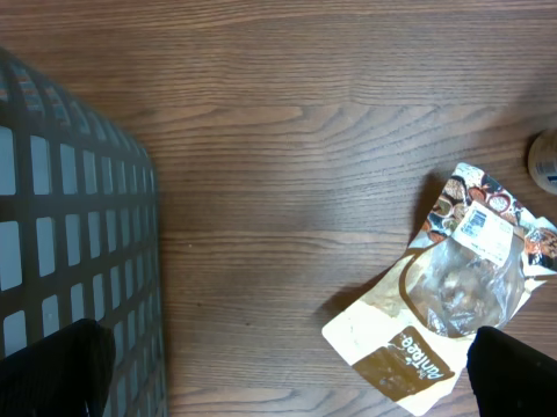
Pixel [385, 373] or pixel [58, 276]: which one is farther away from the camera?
pixel [385, 373]
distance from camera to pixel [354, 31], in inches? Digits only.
14.3
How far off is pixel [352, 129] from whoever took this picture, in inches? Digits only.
14.5
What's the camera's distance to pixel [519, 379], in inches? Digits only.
3.0
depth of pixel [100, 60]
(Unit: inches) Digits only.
15.0
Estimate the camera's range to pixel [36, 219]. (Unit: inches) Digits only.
6.2
